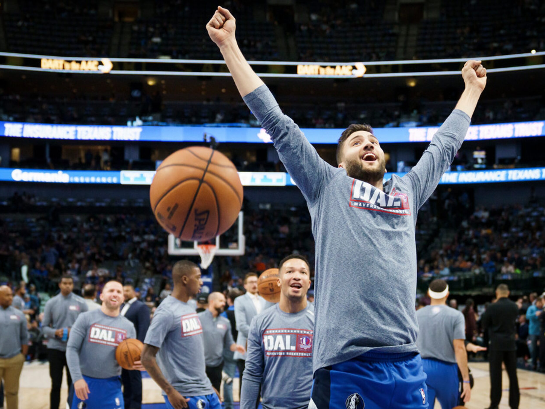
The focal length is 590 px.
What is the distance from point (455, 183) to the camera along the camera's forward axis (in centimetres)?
2595

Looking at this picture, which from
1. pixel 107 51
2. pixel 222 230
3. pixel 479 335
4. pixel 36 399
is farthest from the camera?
pixel 107 51

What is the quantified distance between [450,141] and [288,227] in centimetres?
2389

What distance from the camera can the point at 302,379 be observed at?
401 centimetres

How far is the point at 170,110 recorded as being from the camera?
30.6 m

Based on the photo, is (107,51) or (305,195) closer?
(305,195)

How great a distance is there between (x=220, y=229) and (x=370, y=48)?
2757 cm

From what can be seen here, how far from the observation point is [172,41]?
1186 inches

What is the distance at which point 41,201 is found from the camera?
27269 mm

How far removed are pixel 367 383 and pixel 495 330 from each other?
7530mm

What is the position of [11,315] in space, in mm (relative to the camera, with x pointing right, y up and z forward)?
(-3555, -1506, 8113)

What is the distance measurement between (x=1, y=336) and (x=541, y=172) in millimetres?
23115

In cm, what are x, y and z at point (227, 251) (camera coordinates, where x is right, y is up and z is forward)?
(-103, -109, 1379)

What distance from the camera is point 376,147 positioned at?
2.39 metres

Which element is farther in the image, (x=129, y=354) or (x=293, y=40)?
(x=293, y=40)

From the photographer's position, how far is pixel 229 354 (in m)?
8.54

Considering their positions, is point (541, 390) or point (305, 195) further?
point (541, 390)

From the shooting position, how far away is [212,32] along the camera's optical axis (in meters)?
2.33

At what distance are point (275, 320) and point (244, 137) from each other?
76.8ft

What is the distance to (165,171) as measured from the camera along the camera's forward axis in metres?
4.19

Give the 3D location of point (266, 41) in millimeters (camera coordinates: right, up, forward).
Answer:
(-318, 8377, 30459)

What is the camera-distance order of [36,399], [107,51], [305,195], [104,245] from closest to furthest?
[305,195] → [36,399] → [104,245] → [107,51]

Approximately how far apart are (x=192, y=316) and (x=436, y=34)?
2809 cm
